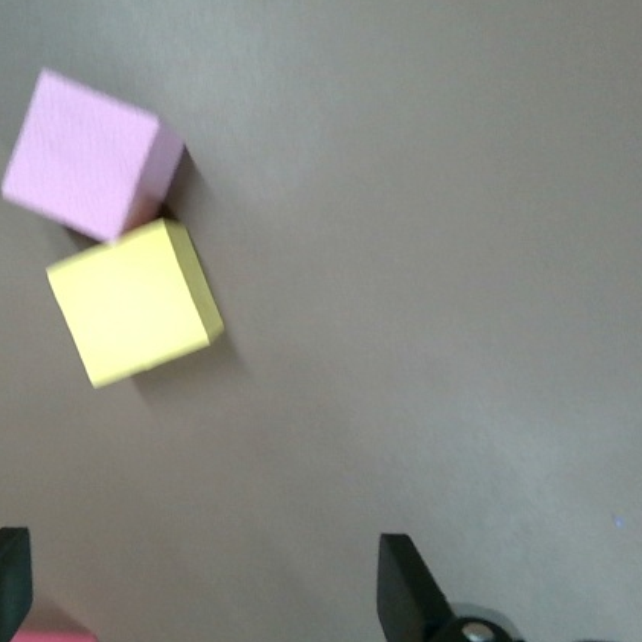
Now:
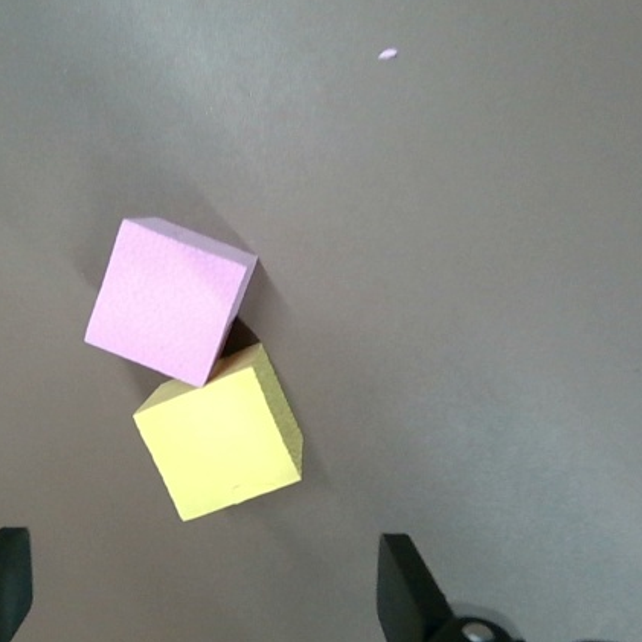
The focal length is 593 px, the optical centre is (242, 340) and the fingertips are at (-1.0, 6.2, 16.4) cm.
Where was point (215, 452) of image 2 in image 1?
[126, 312]
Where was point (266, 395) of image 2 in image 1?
[178, 259]
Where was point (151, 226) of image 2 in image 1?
[71, 84]
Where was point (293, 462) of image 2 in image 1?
[204, 328]
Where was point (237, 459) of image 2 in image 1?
[147, 320]
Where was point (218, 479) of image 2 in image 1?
[130, 343]
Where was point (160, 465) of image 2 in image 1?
[72, 325]
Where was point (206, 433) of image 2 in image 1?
[118, 292]
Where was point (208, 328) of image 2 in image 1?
[120, 180]
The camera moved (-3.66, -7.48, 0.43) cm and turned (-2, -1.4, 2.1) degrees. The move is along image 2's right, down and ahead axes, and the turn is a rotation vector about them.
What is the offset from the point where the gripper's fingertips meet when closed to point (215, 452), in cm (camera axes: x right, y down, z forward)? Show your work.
In image 1: (126, 312)
Lens distortion: small
Without the rotation = (126, 312) rotated by (2, 1.4, -2.1) degrees = (139, 295)
Parallax in y = 295 - 452 = -157 px
Pixels from centre = 295 - 340 = -45 px
Depth = (focal length * move down - pixels from centre * move ahead) / parallax = (593 * (-7.48) - (-45) * 0.43) / (-157) = (-4435.64 - (-19.35)) / (-157) = -4416.29 / (-157) = 28.1 cm
Right of the camera = (x - centre x) * depth / focal length = (215 - 242) * 28.1 / 593 = -1.3 cm
Down from the camera = (y - centre y) * depth / focal length = (452 - 340) * 28.1 / 593 = 5.3 cm
From the fingertips = (right, down, depth) - fingertips = (-1.3, 5.3, 28.1) - (-1.0, 6.2, 16.4) = (-0.3, -0.9, 11.7) cm
Between the fingers? no
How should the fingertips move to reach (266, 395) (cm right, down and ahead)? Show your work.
In image 1: (178, 259)
Lens distortion: small
Without the rotation = (178, 259) rotated by (2, 1.4, -2.1) degrees = (189, 240)
Parallax in y = 240 - 395 = -155 px
Pixels from centre = 240 - 340 = -100 px
Depth = (focal length * move down - pixels from centre * move ahead) / parallax = (593 * (-7.48) - (-100) * 0.43) / (-155) = (-4435.64 - (-43)) / (-155) = -4392.64 / (-155) = 28.3 cm
Right of the camera = (x - centre x) * depth / focal length = (266 - 242) * 28.3 / 593 = 1.1 cm
Down from the camera = (y - centre y) * depth / focal length = (395 - 340) * 28.3 / 593 = 2.6 cm
From the fingertips = (right, down, depth) - fingertips = (1.1, 2.6, 28.3) - (-1.0, 6.2, 16.4) = (2.1, -3.6, 11.9) cm
Between the fingers? no
